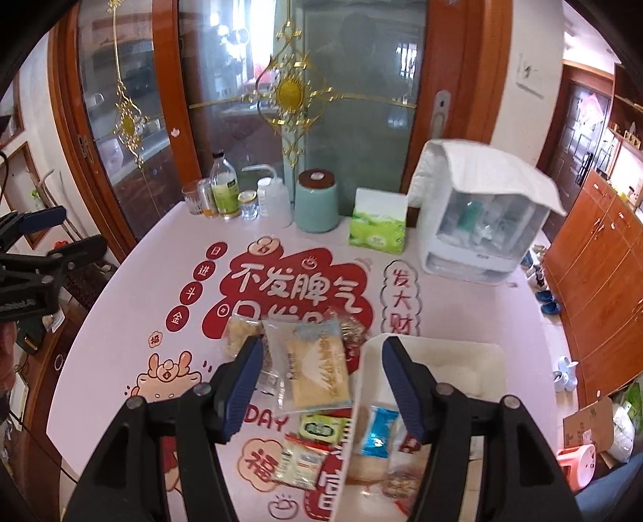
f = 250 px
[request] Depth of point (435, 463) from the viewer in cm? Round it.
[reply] 5
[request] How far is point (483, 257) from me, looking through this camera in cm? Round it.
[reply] 43
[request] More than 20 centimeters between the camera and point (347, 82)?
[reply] Yes
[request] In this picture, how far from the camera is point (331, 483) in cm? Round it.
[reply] 26
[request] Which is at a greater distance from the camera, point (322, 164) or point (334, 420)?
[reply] point (322, 164)
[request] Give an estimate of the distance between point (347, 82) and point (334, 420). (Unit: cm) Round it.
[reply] 65
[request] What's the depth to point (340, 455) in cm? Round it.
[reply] 29
